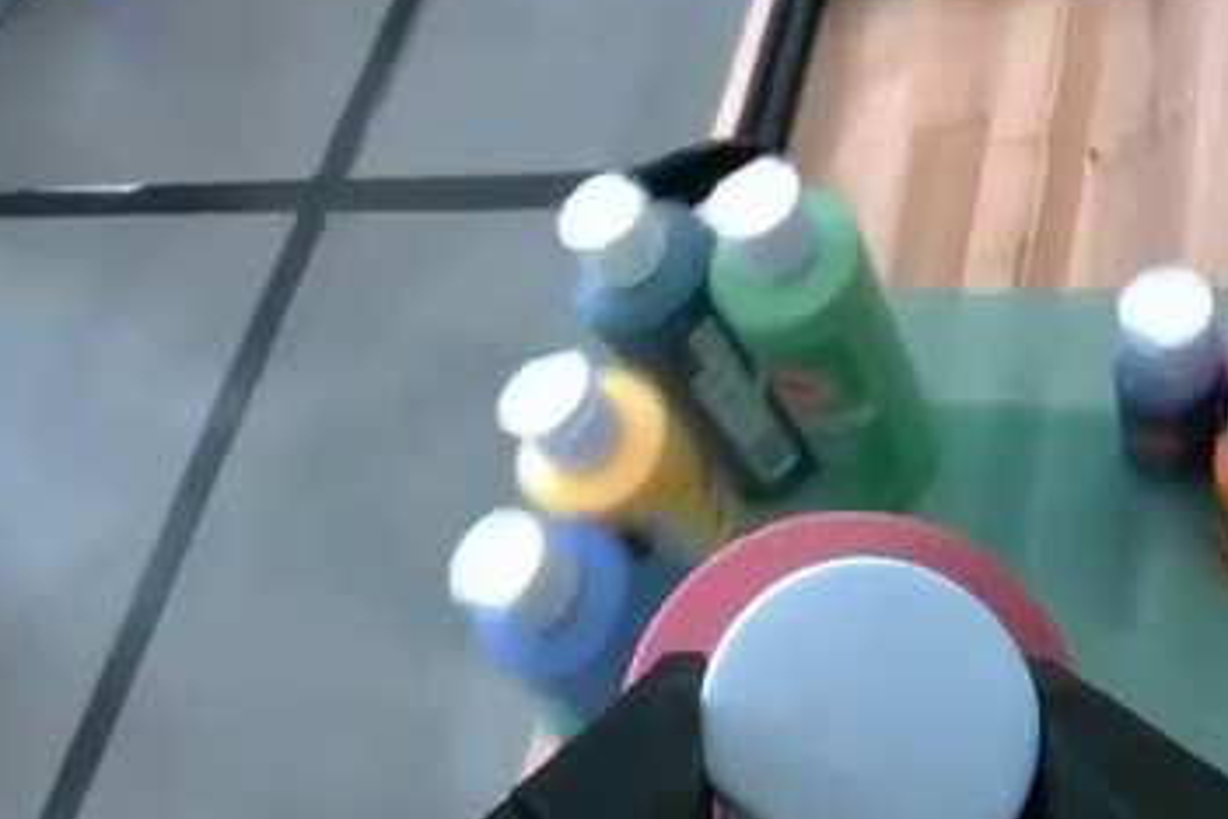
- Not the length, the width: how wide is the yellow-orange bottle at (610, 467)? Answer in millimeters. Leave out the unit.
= 45
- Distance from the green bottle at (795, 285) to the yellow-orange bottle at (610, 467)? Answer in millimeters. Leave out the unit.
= 78
